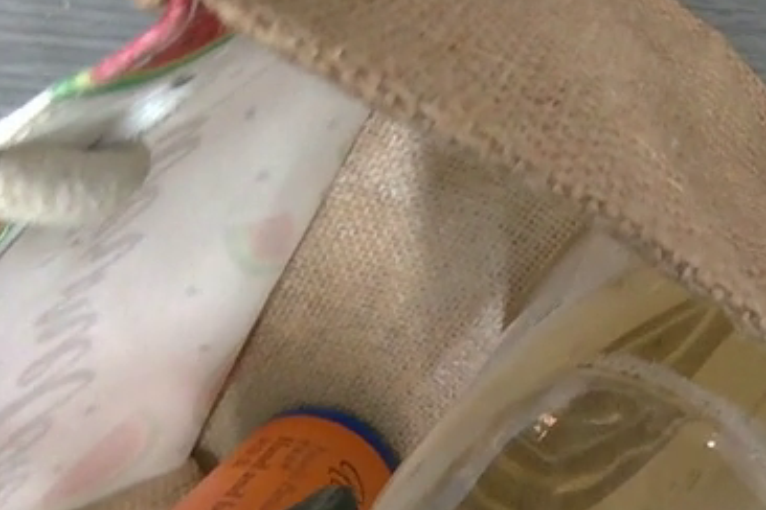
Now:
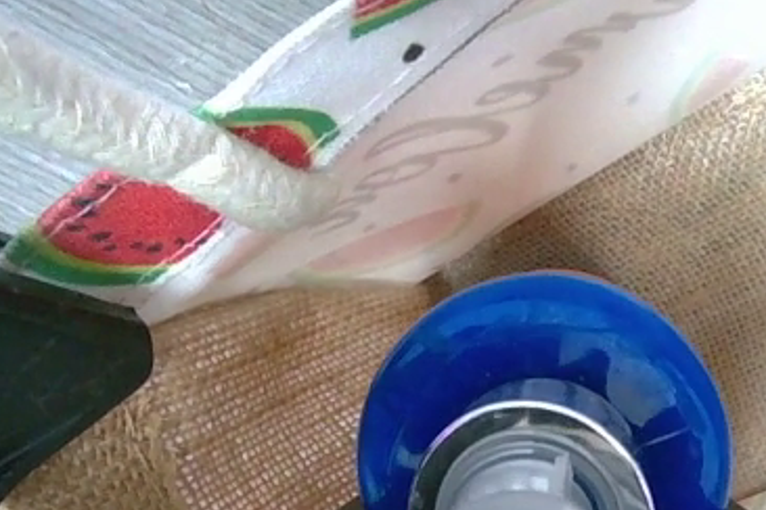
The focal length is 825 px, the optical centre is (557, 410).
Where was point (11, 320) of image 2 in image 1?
out of view
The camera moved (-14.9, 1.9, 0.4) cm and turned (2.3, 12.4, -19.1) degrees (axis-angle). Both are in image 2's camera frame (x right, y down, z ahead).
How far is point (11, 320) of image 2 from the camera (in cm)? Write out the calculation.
Same point in image 1: out of view, so can't triangulate
Estimated depth ≈ 10.6 cm
